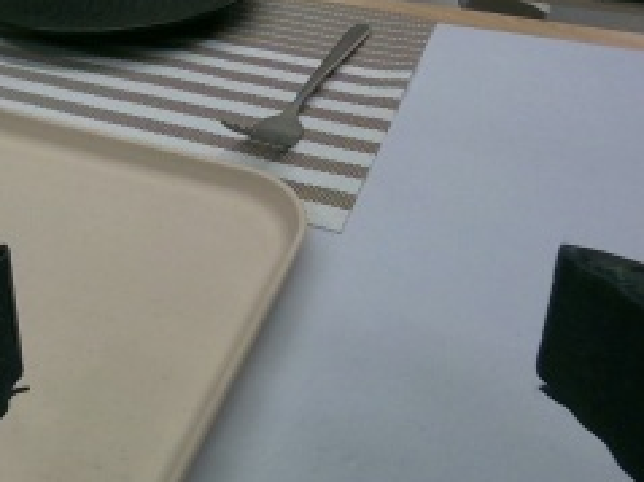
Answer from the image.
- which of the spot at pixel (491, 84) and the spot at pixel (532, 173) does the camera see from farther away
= spot at pixel (491, 84)
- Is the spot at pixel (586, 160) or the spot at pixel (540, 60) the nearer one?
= spot at pixel (586, 160)
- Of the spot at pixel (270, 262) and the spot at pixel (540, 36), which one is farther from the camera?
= spot at pixel (540, 36)
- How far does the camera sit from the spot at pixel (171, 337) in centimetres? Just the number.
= 18.1
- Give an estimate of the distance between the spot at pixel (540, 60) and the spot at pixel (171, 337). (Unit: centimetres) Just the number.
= 29.5
